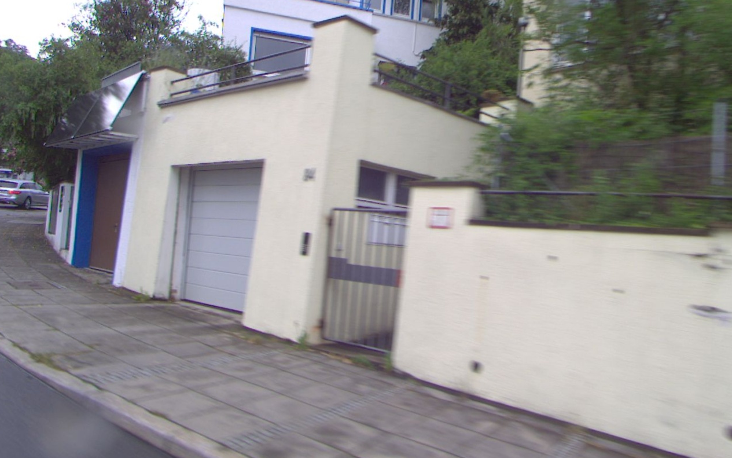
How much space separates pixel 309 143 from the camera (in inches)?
272

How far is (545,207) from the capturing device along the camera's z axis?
5.29 m

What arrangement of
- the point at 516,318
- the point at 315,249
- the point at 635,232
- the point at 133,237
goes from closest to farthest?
the point at 635,232, the point at 516,318, the point at 315,249, the point at 133,237

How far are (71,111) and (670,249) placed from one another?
1258 cm

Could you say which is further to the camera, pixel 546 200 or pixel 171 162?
pixel 171 162

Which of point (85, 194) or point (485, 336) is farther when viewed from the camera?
point (85, 194)

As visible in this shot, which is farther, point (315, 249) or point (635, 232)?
point (315, 249)

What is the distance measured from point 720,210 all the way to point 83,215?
11553 millimetres

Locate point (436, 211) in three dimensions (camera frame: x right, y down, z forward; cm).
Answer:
(70, -17, 559)

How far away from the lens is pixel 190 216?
937cm

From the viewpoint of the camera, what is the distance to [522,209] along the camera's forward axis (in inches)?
212

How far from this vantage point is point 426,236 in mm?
5654

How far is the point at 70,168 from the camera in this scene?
13.8m

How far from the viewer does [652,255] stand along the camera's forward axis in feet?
14.4

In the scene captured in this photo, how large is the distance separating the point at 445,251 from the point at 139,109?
676cm

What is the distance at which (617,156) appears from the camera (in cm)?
507

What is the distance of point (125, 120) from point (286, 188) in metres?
4.91

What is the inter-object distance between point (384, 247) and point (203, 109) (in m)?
3.52

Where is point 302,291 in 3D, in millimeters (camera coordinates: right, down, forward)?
(-720, 695, 6641)

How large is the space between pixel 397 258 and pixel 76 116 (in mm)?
8939

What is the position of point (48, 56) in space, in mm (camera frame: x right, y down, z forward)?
(-7027, -3696, 13403)

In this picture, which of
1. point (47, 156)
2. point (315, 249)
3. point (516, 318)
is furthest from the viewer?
point (47, 156)

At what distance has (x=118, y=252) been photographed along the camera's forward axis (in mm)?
9957
